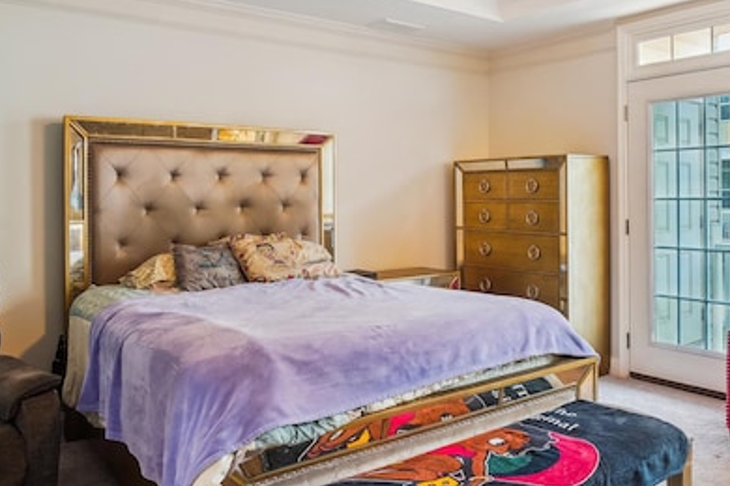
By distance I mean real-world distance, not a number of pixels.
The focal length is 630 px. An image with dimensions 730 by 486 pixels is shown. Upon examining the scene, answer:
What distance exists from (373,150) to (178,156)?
1491 mm

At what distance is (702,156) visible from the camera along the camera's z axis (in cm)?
386

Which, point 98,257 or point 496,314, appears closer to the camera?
point 496,314

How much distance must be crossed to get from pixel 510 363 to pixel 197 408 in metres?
1.25

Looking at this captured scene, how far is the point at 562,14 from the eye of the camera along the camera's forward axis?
410 cm

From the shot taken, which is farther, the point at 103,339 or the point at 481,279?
the point at 481,279

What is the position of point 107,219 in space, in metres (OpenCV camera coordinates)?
(-1.39, -0.14, 3.62)

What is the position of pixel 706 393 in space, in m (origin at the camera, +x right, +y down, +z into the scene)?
(2.20, 0.97, 3.94)

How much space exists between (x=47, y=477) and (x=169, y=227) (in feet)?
5.33

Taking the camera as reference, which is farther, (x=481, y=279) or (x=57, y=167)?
(x=481, y=279)

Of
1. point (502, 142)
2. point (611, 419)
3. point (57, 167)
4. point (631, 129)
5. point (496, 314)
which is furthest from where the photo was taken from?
point (502, 142)

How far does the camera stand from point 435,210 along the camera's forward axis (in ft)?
16.8

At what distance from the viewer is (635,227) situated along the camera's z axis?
4.31 meters

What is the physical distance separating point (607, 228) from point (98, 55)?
138 inches

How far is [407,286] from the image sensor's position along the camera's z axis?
341 centimetres

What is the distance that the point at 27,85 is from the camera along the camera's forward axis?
3486 mm

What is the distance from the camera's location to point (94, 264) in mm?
3591

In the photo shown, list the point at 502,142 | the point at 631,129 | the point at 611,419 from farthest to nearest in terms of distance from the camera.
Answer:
1. the point at 502,142
2. the point at 631,129
3. the point at 611,419

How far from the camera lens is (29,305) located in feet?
11.6

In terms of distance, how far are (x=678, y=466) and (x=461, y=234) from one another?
3.05m

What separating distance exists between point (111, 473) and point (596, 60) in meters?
3.99

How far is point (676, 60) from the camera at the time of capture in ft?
13.0

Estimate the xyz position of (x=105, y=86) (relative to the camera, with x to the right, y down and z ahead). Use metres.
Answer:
(-1.46, -0.90, 3.71)
